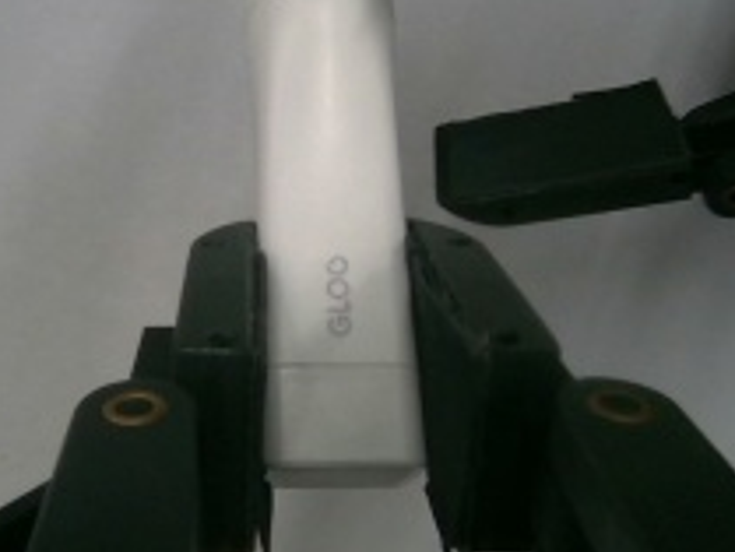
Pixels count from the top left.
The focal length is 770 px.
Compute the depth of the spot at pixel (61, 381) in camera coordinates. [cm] 17.5
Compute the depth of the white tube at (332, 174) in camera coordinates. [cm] 8.8
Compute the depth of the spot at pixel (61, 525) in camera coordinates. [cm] 5.4
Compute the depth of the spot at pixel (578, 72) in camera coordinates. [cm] 22.2
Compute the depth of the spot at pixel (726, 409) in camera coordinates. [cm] 20.1
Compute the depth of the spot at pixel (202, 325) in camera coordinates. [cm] 7.3
